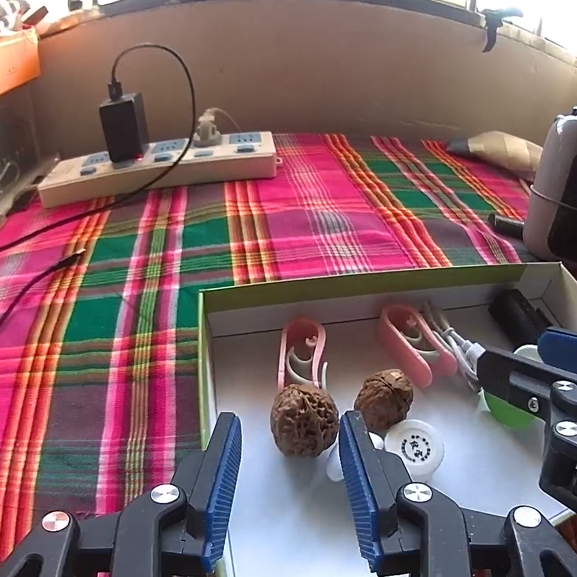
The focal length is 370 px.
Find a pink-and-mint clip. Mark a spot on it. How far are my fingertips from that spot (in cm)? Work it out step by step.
Where the fingertips would meet: at (287, 424), depth: about 13.1 cm
Pink-and-mint clip: at (416, 349), depth: about 18.8 cm
Forward = object depth - fingertip depth = 18.8 - 13.1 = 5.7 cm
Right of the fingertips: about 6.9 cm
Down from the fingertips: about -2.4 cm
Total distance = sqrt(forward^2 + right^2 + down^2) = sqrt(5.7^2 + 6.9^2 + (-2.4)^2) = 9.3 cm
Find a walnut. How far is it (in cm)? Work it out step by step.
Location: (303, 411)
Edges: (304, 385), (304, 456)
Span in the image = 456 - 385 = 71 px
Actual span: about 2.9 cm
Distance = focal length * actual span / span in the image = 370 * 2.9 / 71 = 15.1 cm
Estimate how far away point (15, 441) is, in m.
0.154
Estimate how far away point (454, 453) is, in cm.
15.7
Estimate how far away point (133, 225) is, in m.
0.287
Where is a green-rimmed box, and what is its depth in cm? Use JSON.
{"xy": [289, 561], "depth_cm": 12.6}
